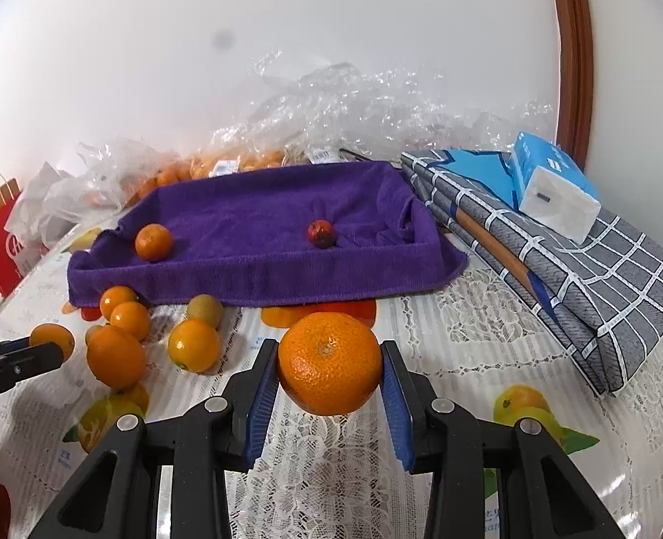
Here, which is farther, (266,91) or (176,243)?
(266,91)

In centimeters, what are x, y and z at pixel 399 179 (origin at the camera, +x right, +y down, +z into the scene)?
(7.3, -9.7, 31.0)

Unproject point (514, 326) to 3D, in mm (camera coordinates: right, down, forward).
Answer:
(130, 40, 182)

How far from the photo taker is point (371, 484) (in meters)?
0.113

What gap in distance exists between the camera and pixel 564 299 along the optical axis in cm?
15.6

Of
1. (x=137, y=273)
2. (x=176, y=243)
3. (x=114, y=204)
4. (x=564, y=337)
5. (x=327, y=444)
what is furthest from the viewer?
(x=114, y=204)

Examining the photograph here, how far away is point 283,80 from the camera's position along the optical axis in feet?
1.452

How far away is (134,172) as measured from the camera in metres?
0.393

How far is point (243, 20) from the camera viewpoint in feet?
1.231

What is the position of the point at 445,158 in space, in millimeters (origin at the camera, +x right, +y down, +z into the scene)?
(138, -135, 328)

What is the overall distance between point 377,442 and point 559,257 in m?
0.170

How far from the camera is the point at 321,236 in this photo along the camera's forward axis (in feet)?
0.850

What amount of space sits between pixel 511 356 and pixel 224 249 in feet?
0.859

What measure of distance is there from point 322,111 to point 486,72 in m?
0.315

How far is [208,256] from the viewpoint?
0.273m

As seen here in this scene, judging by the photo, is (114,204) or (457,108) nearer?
(114,204)

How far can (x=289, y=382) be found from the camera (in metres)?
0.100

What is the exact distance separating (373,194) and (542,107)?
0.445 meters

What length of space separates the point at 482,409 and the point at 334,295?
12.6 centimetres

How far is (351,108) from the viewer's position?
434 mm

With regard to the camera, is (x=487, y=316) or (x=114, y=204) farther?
(x=114, y=204)

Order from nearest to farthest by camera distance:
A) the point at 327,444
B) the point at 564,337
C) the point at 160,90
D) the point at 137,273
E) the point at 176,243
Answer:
the point at 327,444 → the point at 564,337 → the point at 137,273 → the point at 176,243 → the point at 160,90

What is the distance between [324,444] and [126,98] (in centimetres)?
69.0
